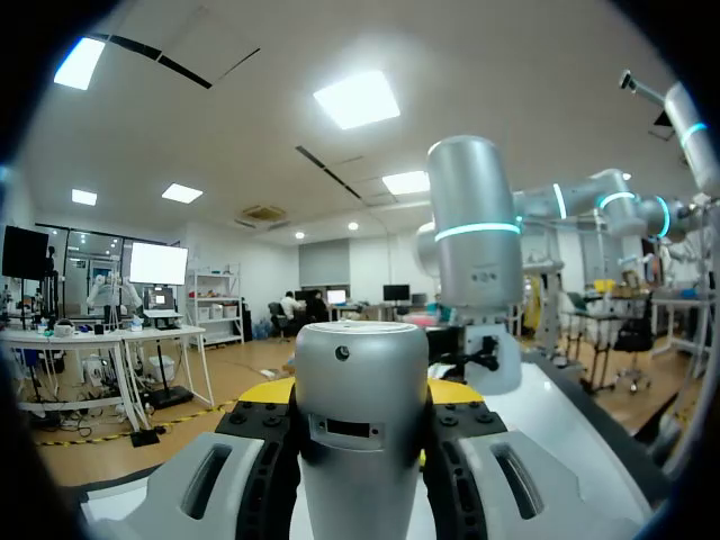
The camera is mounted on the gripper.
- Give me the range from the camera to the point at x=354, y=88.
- ~4.7 feet
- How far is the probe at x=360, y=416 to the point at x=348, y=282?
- ~18.0 feet
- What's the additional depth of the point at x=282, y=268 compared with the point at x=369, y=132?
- ~12.0 feet
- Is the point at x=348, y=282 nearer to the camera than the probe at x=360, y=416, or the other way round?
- the probe at x=360, y=416
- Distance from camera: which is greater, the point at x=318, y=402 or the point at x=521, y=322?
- the point at x=521, y=322
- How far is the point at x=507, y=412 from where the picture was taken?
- ~1.2 feet
